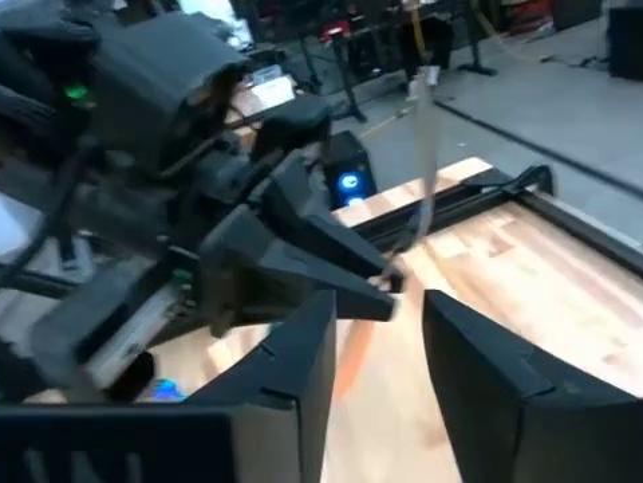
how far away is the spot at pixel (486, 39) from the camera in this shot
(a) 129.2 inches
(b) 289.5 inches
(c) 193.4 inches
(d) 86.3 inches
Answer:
c
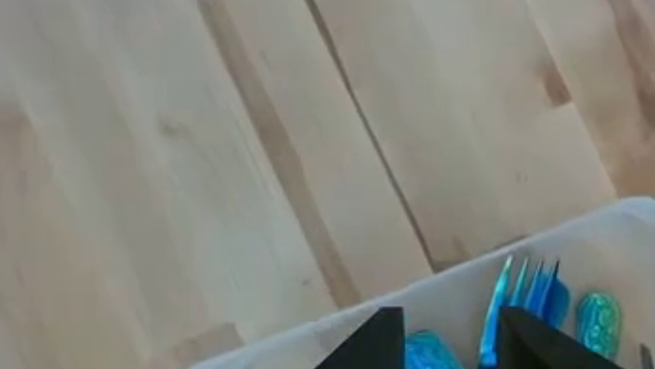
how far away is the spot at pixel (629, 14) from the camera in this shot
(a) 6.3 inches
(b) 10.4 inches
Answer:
b
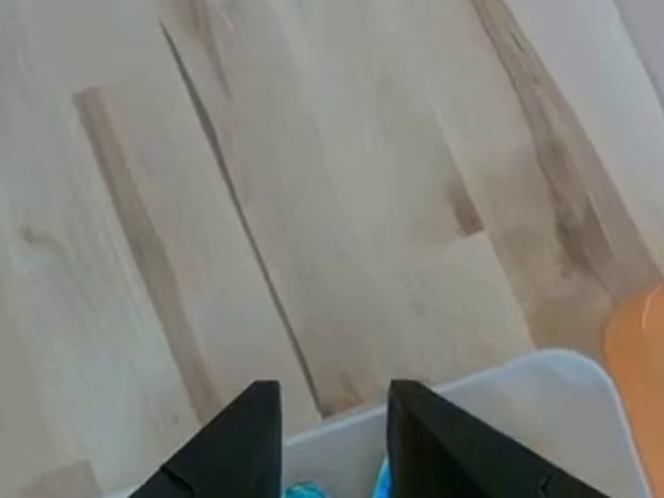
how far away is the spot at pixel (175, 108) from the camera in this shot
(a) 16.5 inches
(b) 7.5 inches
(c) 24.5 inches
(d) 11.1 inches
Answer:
d
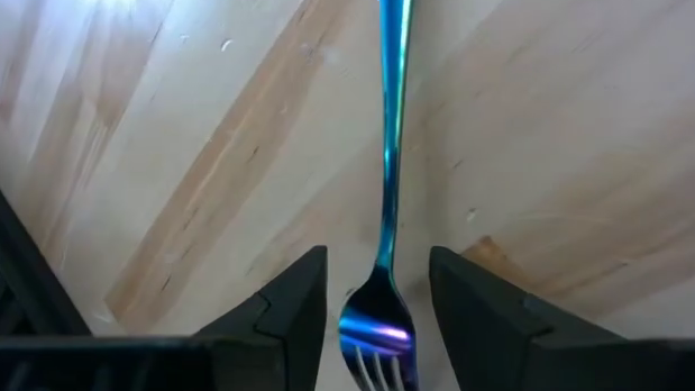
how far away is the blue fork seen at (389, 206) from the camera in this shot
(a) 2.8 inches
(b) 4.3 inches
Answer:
b
